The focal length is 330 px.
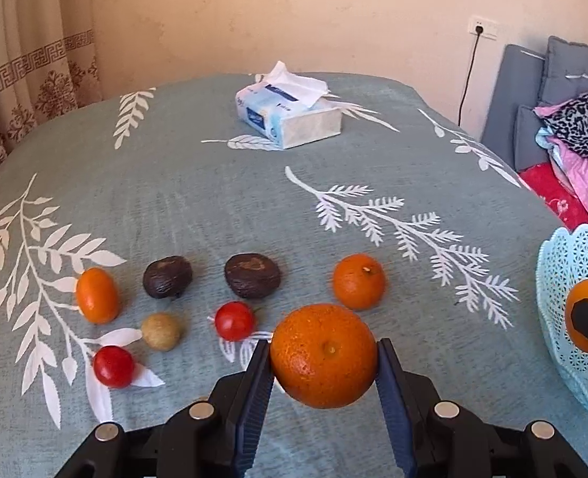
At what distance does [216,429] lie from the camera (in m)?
0.07

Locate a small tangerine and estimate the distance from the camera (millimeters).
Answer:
[359,281], 217 millimeters

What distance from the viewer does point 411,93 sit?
55.4 cm

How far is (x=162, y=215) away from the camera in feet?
1.00

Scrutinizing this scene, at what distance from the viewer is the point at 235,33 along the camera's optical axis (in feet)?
3.17

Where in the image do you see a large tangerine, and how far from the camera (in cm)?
[323,354], 10.3 cm

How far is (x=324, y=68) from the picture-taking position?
3.685ft

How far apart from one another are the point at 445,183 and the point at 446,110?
124.9cm

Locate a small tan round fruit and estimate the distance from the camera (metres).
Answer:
[161, 331], 0.194 metres

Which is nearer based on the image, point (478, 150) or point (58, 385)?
point (58, 385)

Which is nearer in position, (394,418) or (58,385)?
(394,418)

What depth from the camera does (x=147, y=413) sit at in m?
0.17

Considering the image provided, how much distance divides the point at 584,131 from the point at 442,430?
161.1 cm

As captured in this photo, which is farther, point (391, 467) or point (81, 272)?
point (81, 272)

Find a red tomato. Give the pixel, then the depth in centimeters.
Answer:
(234,321), 20.3 centimeters

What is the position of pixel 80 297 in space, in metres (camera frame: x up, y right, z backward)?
(-0.039, -0.158, -0.201)

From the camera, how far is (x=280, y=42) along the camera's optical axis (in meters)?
1.02

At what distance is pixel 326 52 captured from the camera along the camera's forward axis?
107.9cm

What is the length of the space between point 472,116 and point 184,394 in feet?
5.56

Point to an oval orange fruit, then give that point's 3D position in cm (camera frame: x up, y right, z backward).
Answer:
(97, 296), at (-3.8, -14.2, -20.3)

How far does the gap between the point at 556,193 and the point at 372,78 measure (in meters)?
1.11

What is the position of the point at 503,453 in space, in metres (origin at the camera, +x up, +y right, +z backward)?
(-0.052, 0.051, -0.055)

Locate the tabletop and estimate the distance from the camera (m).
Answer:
(200, 212), 0.309 m
